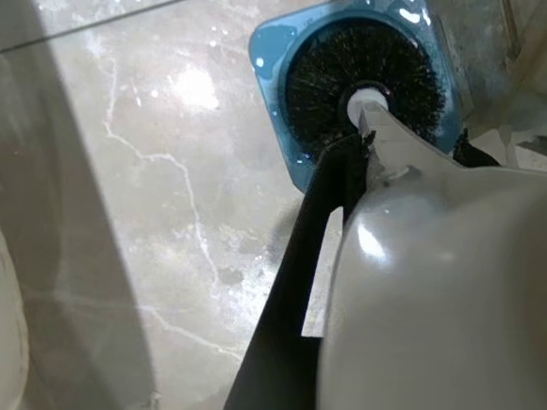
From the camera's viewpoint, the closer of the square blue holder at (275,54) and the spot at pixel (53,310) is the square blue holder at (275,54).
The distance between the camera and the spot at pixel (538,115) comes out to 19 inches.
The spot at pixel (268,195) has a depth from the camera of 21 inches.
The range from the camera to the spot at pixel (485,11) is 19 inches.
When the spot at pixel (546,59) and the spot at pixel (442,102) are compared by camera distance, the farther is the spot at pixel (546,59).
